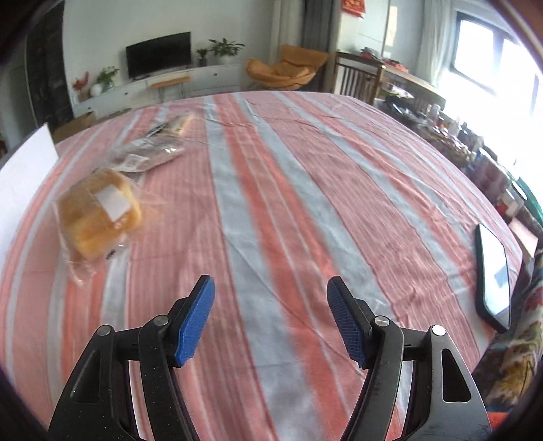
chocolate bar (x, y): Not found.
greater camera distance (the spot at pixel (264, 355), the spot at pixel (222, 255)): The spot at pixel (222, 255).
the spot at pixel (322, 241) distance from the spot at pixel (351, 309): 10 cm.
